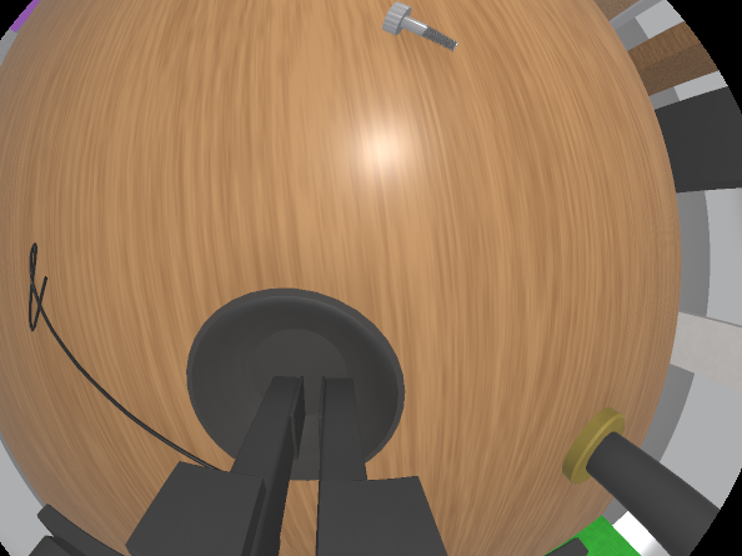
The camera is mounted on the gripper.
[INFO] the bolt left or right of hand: Right.
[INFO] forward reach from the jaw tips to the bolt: 1 cm.
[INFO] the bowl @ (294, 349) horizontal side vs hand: Left.
